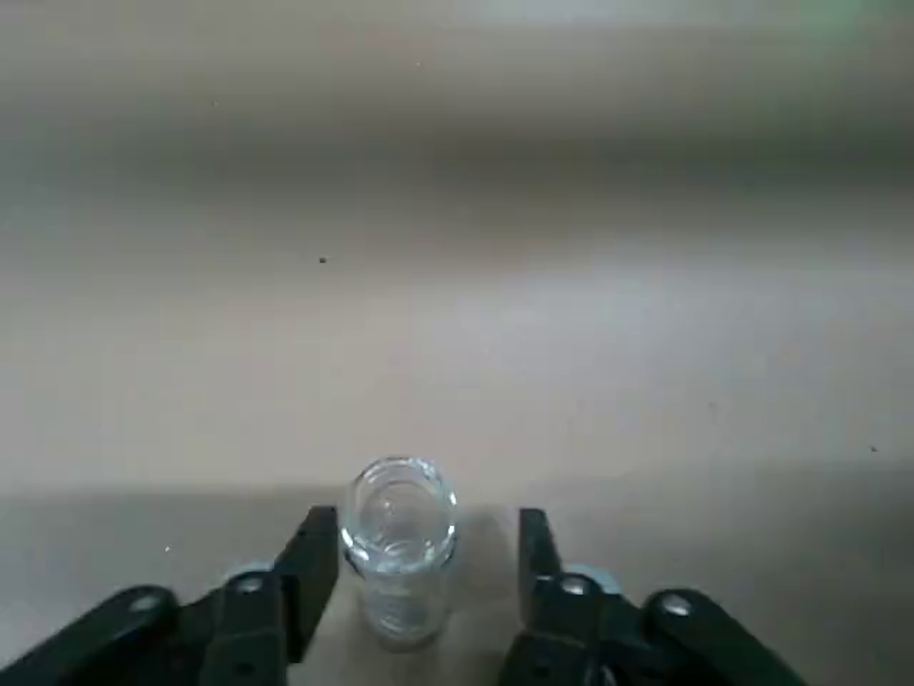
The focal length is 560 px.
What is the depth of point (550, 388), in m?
0.213
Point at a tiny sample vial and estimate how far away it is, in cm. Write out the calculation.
Location: (397, 522)
Edge pixels: (343, 552), (453, 552)
Span in the image = 453 − 343 = 110 px
Physical span ≈ 2.5 cm
Depth = focal length × physical span ÷ span in the image = 560 × 2.5 ÷ 110 = 12.7 cm
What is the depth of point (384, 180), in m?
0.278
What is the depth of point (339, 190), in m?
0.272
